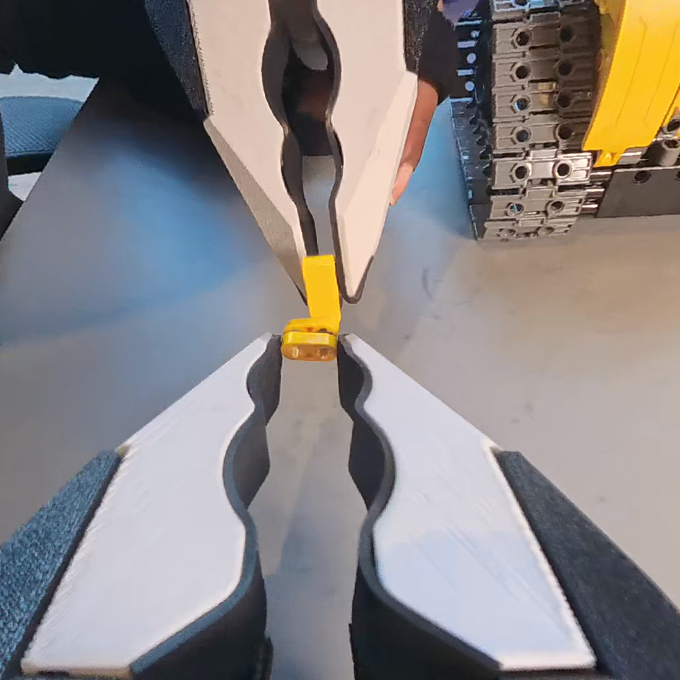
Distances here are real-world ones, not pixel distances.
What distance is there between the point at (x=622, y=339) and the point at (x=163, y=531)?
20.3 cm.
What distance is there between the point at (x=611, y=419) and the point at (x=547, y=438)?
2.5 cm.
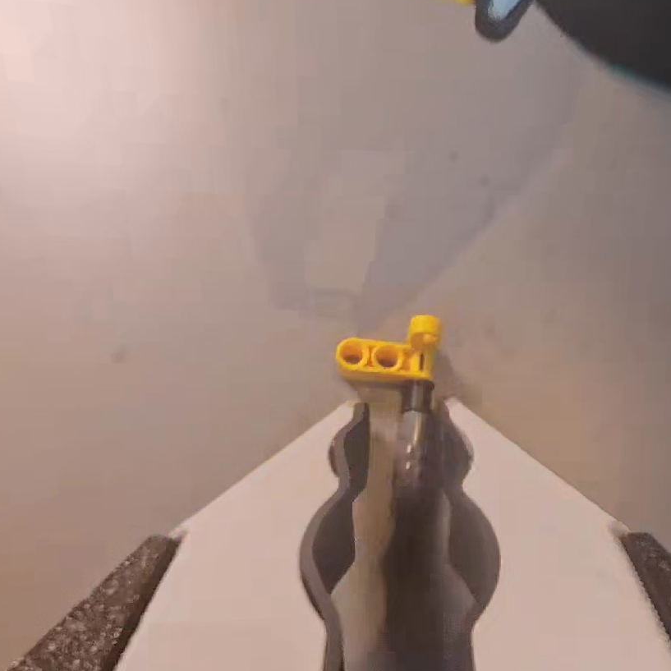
What distance is there between the point at (x=550, y=62) and the point at (x=190, y=14)?
9.6 cm.
What distance is there between the point at (x=208, y=599) and the point at (x=479, y=468)?
4.9 cm.
